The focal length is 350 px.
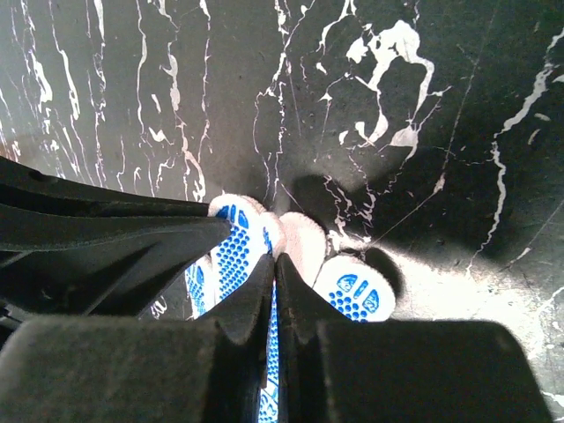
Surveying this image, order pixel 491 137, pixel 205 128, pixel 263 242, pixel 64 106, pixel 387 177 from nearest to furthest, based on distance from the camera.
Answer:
pixel 491 137 → pixel 387 177 → pixel 263 242 → pixel 205 128 → pixel 64 106

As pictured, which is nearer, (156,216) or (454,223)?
(454,223)

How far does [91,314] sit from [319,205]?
11.3 centimetres

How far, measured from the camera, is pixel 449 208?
119 mm

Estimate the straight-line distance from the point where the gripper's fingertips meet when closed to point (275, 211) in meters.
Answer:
0.033

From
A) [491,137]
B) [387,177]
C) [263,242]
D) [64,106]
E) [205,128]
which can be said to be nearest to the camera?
[491,137]

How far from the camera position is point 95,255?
13.9 centimetres

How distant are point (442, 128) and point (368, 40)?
0.124ft

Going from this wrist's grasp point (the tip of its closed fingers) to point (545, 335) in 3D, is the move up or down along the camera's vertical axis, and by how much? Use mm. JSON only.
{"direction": "down", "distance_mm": 21}

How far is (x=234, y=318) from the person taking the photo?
0.254 feet

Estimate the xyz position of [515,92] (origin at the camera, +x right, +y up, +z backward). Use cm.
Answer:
(6.5, 3.4, -9.5)

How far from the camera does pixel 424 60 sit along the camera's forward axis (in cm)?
10.6

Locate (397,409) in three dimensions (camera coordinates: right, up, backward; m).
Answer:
(0.010, -0.016, -0.029)

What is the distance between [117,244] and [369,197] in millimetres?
104

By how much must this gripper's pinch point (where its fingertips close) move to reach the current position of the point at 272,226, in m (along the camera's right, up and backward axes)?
(-0.002, 0.015, -0.002)

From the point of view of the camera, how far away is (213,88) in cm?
16.7

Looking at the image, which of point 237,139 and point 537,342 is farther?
point 237,139

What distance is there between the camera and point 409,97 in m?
0.113

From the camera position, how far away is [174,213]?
0.537 feet

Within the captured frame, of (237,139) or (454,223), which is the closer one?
(454,223)

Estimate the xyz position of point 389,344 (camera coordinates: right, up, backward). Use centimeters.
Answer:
(1.0, -1.2, -3.2)

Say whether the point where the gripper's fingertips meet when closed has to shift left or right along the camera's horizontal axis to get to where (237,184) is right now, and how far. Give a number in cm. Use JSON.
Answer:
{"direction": "left", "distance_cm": 2.1}

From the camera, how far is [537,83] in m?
0.091

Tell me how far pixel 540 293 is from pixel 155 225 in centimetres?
14.4

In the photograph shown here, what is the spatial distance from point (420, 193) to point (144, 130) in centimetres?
17.4

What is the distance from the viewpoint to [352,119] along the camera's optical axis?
128mm

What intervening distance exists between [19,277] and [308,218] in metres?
0.116
